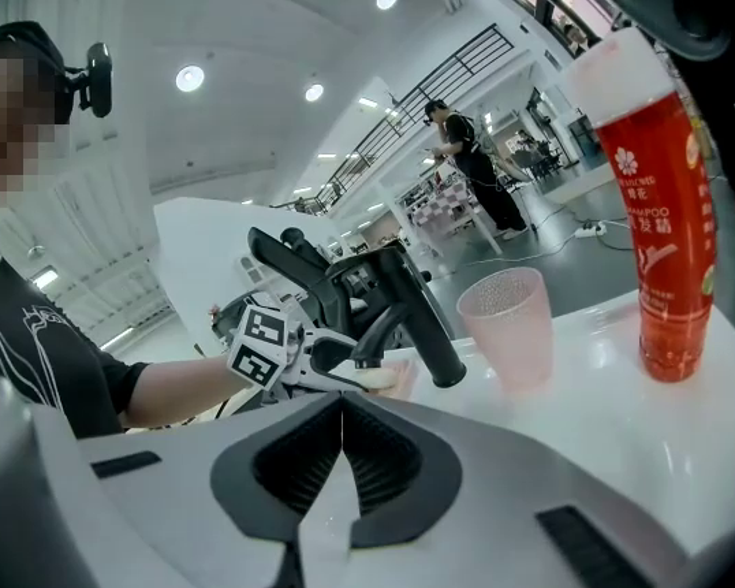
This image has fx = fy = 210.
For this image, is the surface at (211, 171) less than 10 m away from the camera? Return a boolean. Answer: true
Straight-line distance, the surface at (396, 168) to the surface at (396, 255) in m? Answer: Looks like 6.62 m.
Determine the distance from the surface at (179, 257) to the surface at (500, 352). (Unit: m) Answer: roughly 3.64 m
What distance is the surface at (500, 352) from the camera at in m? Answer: It's roughly 0.16 m from the lens.
